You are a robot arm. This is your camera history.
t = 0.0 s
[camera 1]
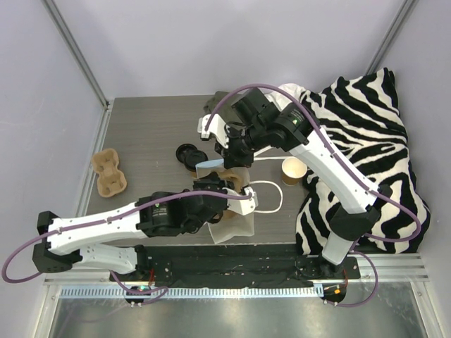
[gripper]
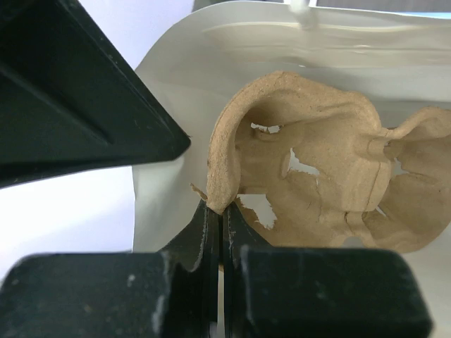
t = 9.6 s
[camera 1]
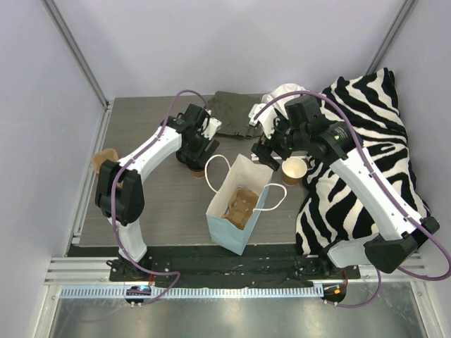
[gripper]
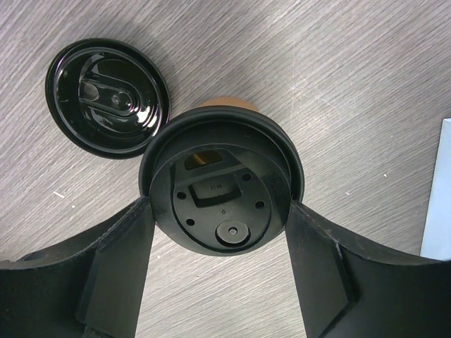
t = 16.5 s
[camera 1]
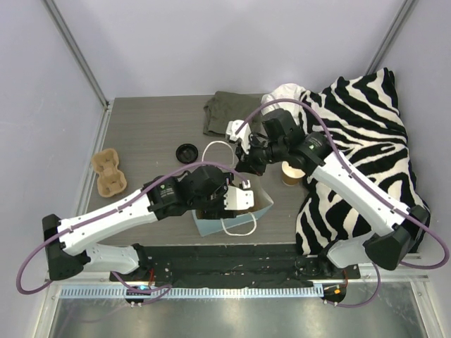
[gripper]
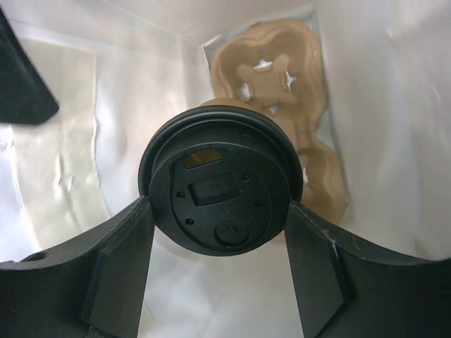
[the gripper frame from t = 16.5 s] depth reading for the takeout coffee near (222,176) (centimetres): 13.4
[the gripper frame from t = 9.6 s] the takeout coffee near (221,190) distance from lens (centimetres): 13.9
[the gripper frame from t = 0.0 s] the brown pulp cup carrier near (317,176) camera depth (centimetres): 17.3
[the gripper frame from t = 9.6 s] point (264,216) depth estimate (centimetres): 14.3
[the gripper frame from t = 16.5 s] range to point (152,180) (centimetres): 13.2
